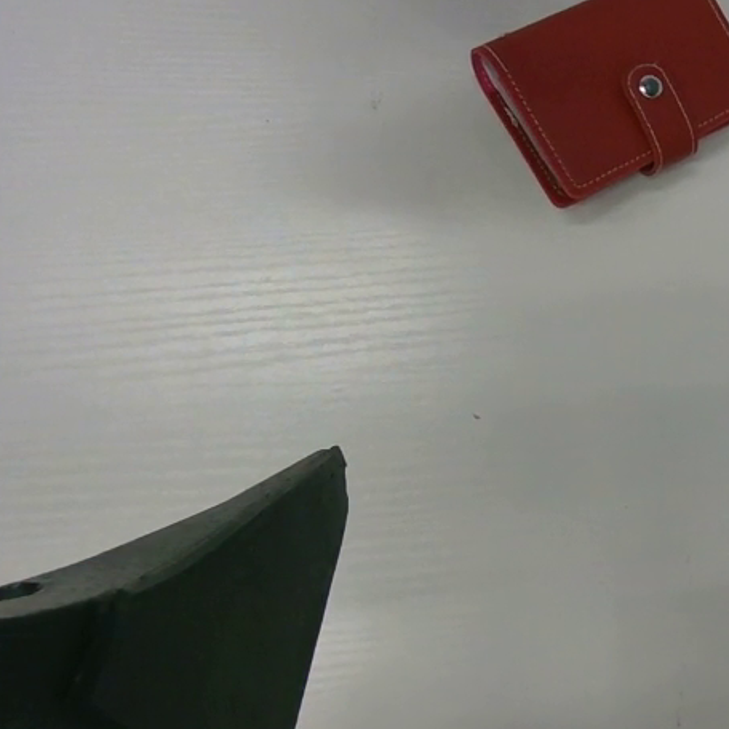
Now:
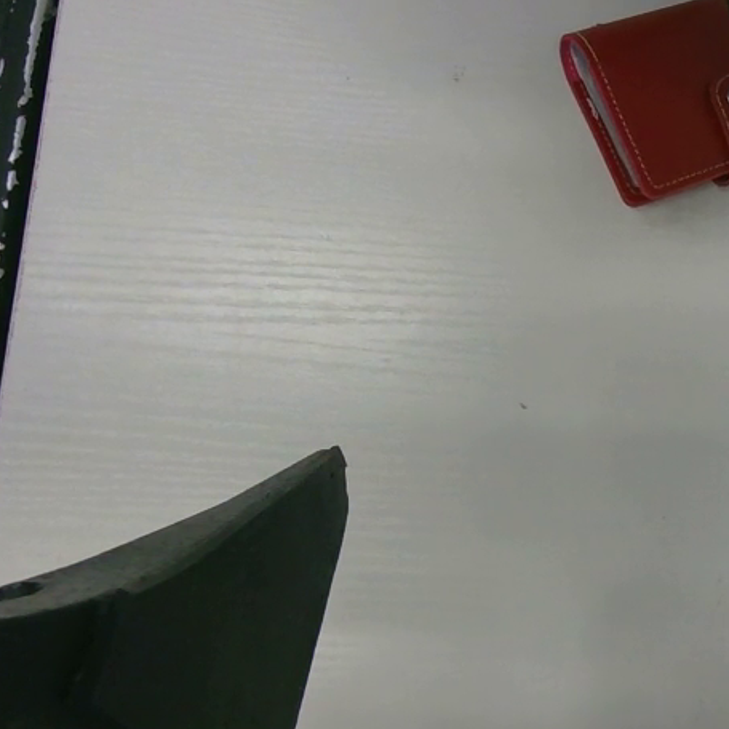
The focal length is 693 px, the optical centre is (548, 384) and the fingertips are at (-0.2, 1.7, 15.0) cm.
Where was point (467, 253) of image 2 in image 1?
[406, 276]
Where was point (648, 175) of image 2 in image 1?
[570, 175]
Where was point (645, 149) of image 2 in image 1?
[563, 150]
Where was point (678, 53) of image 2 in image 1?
[586, 51]
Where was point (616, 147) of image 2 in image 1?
[538, 152]
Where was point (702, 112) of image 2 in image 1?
[617, 106]
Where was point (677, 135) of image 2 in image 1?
[594, 131]
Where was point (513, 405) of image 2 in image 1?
[469, 415]
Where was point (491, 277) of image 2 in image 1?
[432, 296]
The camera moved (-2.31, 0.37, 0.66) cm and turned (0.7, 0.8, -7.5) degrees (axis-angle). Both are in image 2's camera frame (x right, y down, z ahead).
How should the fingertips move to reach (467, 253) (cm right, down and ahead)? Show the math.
Same point in image 1: (406, 276)
Lens distortion: small
Without the rotation = (406, 276) rotated by (-0.7, -0.8, 7.5) degrees = (411, 266)
Shift in x = 411 − 467 = -56 px
Pixels from centre = 411 − 548 = -137 px
Depth = (focal length × move right − pixels from centre × move ahead) / shift = (693 × (-2.31) − (-137) × 0.66) / (-56) = (-1600.83 − (-90.42)) / (-56) = -1510.41 / (-56) = 27.0 cm
Right of the camera = (x − centre x) × depth / focal length = (467 − 548) × 27.0 / 693 = -3.2 cm
Down from the camera = (y − centre y) × depth / focal length = (253 − 384) × 27.0 / 693 = -5.1 cm
From the fingertips = (right, down, depth) − fingertips = (-3.2, -5.1, 27.0) − (-0.2, 1.7, 15.0) = (-3.0, -6.8, 12.0) cm
Between the fingers? no
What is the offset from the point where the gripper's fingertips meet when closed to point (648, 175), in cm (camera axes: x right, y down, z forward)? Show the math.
Same point in image 1: (570, 175)
Lens distortion: small
Without the rotation = (570, 175) rotated by (-0.7, -0.8, 7.5) degrees = (587, 188)
Shift in x = 587 − 648 = -61 px
Pixels from centre = 587 − 548 = 39 px
Depth = (focal length × move right − pixels from centre × move ahead) / shift = (693 × (-2.31) − 39 × 0.66) / (-61) = (-1600.83 − 25.74) / (-61) = -1626.57 / (-61) = 26.7 cm
Right of the camera = (x − centre x) × depth / focal length = (648 − 548) × 26.7 / 693 = 3.9 cm
Down from the camera = (y − centre y) × depth / focal length = (175 − 384) × 26.7 / 693 = -8.1 cm
From the fingertips = (right, down, depth) − fingertips = (3.9, -8.1, 26.7) − (-0.2, 1.7, 15.0) = (4.1, -9.8, 11.7) cm
Between the fingers? no
